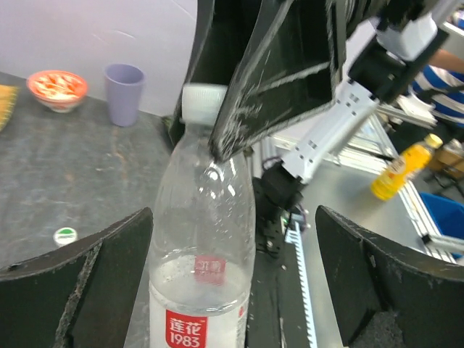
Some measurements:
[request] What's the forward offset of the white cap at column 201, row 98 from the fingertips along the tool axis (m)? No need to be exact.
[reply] Around 0.04 m.
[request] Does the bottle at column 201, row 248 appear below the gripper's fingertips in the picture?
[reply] Yes.
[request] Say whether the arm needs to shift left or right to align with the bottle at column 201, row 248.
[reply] Left.
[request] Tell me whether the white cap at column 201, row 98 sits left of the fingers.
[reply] Yes.
